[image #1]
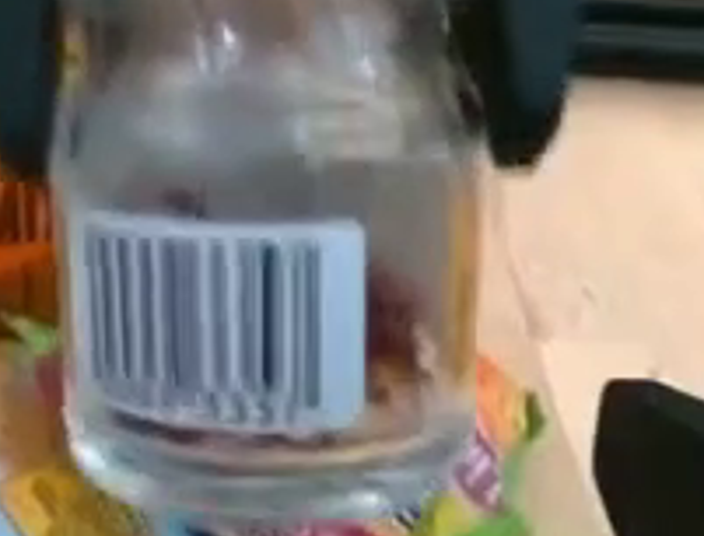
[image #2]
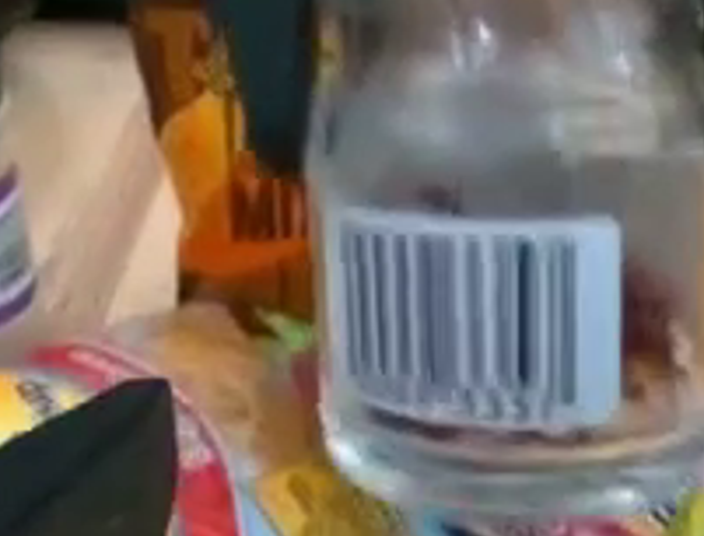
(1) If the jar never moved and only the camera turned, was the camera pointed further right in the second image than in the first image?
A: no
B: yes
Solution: A
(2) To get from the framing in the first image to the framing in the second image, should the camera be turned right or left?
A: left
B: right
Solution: A
